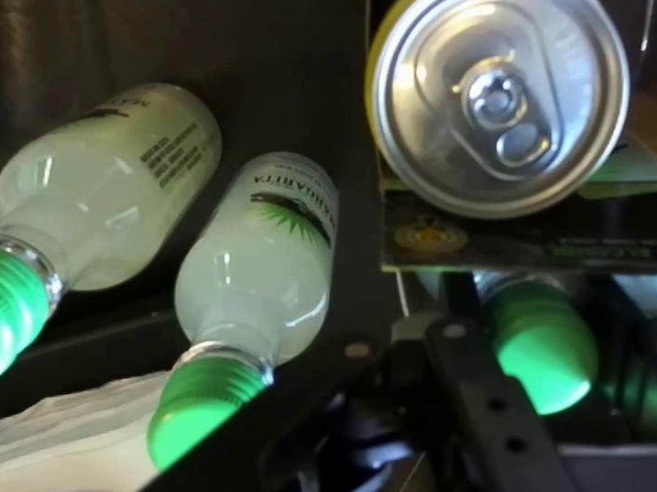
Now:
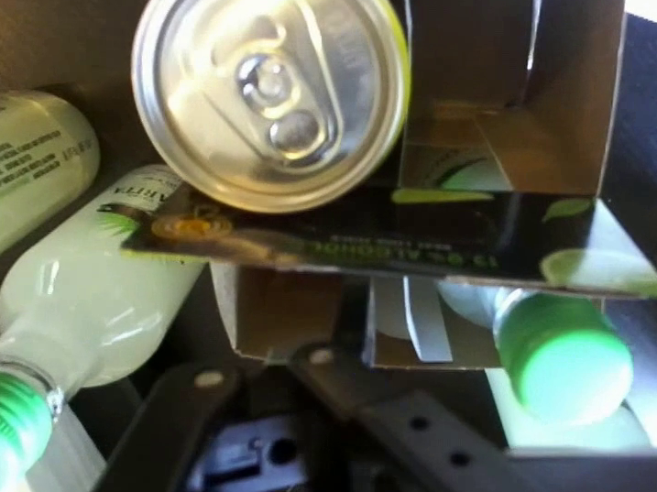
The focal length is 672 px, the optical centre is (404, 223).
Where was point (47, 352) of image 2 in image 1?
[249, 337]
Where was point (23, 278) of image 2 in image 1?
[199, 269]
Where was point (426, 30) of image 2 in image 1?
hidden
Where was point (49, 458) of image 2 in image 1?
hidden
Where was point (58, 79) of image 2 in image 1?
[176, 70]
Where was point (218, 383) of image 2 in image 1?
on the gripper
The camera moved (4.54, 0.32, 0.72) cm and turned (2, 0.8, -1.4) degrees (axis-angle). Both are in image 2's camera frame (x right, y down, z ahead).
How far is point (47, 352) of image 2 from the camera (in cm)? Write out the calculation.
In image 1: (249, 337)
Lens distortion: small
Without the rotation = (249, 337) rotated by (-2, -0.8, 1.4) degrees = (235, 358)
Disparity in x = 235 − 47 = 188 px
Pixels from centre = 235 − 404 = -169 px
Depth = (focal length × move right − pixels from centre × move ahead) / disparity = (672 × 4.54 − (-169) × 0.72) / 188 = (3050.88 − (-121.68)) / 188 = 3172.56 / 188 = 16.9 cm
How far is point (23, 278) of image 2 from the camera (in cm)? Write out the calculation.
In image 1: (199, 269)
Lens distortion: small
Without the rotation = (199, 269) rotated by (-2, -0.8, 1.4) degrees = (187, 288)
Disparity in x = 187 − 23 = 164 px
Pixels from centre = 187 − 404 = -217 px
Depth = (focal length × move right − pixels from centre × move ahead) / disparity = (672 × 4.54 − (-217) × 0.72) / 164 = (3050.88 − (-156.24)) / 164 = 3207.12 / 164 = 19.6 cm
